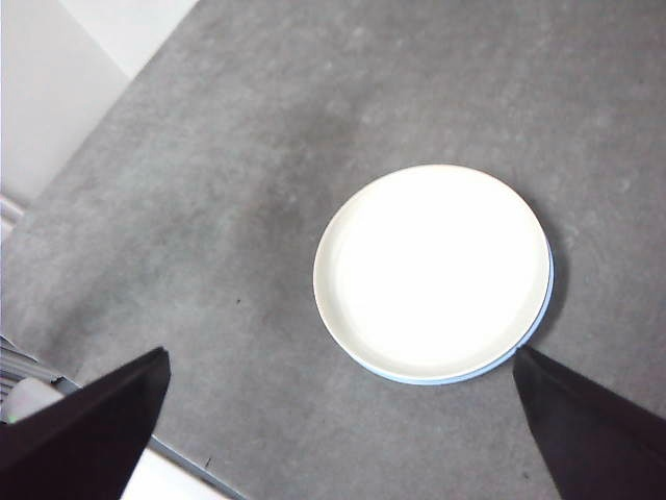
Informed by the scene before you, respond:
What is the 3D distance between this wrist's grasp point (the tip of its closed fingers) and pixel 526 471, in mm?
275

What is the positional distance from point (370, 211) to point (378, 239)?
0.031 m

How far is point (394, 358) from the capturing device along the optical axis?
1.303 feet

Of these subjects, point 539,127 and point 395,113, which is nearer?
point 539,127

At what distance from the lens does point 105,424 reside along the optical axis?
9.5 centimetres

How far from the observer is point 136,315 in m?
0.545

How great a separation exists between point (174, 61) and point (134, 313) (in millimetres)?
485

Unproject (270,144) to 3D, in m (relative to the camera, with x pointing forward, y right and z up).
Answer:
(0.612, -0.093, 0.136)

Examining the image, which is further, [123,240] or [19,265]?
[19,265]

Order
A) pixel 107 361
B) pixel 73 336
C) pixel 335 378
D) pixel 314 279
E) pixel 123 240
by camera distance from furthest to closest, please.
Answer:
1. pixel 123 240
2. pixel 73 336
3. pixel 107 361
4. pixel 314 279
5. pixel 335 378

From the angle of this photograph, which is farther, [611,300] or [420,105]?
[420,105]

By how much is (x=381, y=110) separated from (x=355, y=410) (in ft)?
1.151

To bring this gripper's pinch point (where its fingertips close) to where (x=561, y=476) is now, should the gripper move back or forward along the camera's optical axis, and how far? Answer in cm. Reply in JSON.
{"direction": "back", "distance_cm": 2.2}

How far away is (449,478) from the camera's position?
34.6cm

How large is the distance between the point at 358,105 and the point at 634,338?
39.4cm

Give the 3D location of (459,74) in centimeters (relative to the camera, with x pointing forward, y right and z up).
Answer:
(55.0, 13.8, 20.4)

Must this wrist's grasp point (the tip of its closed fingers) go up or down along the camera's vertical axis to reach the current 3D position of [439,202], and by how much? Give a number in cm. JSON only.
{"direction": "up", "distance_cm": 7.5}

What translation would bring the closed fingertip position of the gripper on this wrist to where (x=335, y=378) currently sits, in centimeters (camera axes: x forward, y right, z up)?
(29.4, -0.6, -8.6)

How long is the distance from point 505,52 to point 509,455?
1.410ft

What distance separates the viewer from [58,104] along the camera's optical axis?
1365 millimetres

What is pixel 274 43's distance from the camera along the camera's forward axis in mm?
734

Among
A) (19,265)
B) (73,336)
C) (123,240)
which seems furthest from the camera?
(19,265)

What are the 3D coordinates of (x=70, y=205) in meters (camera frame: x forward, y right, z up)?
(0.713, -0.410, 0.065)

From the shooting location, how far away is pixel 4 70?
122.5 cm

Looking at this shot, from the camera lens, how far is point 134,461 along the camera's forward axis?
0.107 m

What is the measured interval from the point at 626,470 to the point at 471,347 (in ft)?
1.016

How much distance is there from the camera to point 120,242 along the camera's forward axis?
0.625 m
